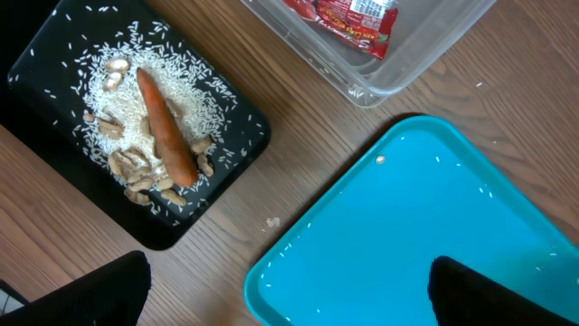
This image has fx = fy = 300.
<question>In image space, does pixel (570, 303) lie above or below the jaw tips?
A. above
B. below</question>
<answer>B.</answer>
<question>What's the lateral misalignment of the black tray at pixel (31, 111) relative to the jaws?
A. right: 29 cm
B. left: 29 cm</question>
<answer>B.</answer>
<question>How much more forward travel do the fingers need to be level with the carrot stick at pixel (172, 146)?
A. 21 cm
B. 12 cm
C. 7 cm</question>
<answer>A.</answer>
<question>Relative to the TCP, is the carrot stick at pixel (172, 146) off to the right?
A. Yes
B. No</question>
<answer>B.</answer>
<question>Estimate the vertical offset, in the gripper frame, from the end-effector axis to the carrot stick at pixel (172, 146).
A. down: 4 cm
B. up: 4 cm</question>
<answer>A.</answer>
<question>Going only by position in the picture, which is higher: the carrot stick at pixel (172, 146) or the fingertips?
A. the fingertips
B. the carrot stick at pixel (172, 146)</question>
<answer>B.</answer>
